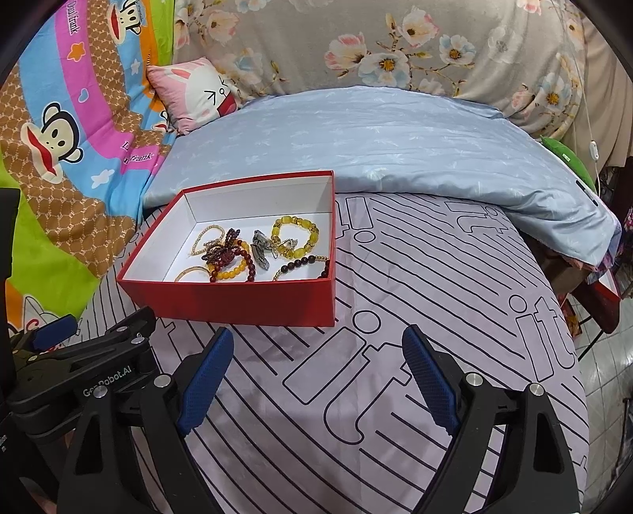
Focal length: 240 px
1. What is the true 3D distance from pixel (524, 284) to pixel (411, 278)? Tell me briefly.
Around 15.4 centimetres, point to point.
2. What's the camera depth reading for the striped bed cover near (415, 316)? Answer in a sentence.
It's roughly 21.6 centimetres from the lens.
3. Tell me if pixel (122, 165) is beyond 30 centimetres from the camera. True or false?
True.
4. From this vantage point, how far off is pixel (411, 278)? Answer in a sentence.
I'd say 24.7 centimetres.
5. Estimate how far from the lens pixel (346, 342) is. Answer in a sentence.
I'd say 20.7 centimetres.
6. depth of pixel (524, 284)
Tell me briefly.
Somewhere near 21.9 centimetres.
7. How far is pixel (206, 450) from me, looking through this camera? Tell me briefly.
Approximately 14.6 centimetres.
